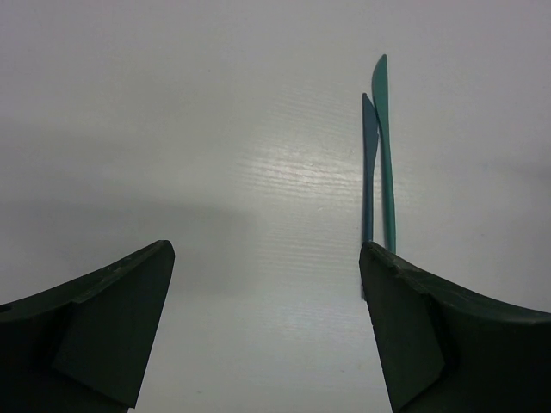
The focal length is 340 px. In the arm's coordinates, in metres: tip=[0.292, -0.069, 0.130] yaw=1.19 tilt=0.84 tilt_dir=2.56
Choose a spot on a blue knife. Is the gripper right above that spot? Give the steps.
Blue knife: at (368, 172)
Going straight down, the gripper lands at: (237, 220)
Error right in the picture ≈ 0.119 m
Error up in the picture ≈ 0.040 m
Picture right, in the arm's axes = (cos(yaw), sin(yaw)) = (cos(1.19), sin(1.19)) = (0.372, 0.928)
Picture up, in the arm's axes = (-sin(yaw), cos(yaw)) = (-0.928, 0.372)
Move = error right × picture right + error up × picture up = 0.119 × (0.372, 0.928) + 0.040 × (-0.928, 0.372) = (0.007, 0.125) m
Target = tip + move = (0.292, -0.069) + (0.007, 0.125) = (0.299, 0.056) m
Length of the move = √(0.007² + 0.125²) = 0.125 m
Lined up (within 0.02 m)? 0.125 ≥ 0.02, so no
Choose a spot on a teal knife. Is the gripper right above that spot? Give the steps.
Teal knife: at (385, 146)
Going straight down, the gripper lands at: (237, 220)
Error right in the picture ≈ 0.133 m
Error up in the picture ≈ 0.063 m
Picture right, in the arm's axes = (cos(yaw), sin(yaw)) = (cos(1.19), sin(1.19)) = (0.372, 0.928)
Picture up, in the arm's axes = (-sin(yaw), cos(yaw)) = (-0.928, 0.372)
Move = error right × picture right + error up × picture up = 0.133 × (0.372, 0.928) + 0.063 × (-0.928, 0.372) = (-0.009, 0.147) m
Target = tip + move = (0.292, -0.069) + (-0.009, 0.147) = (0.283, 0.078) m
Length of the move = √((-0.009)² + 0.147²) = 0.147 m
Lined up (within 0.02 m)? 0.147 ≥ 0.02, so no
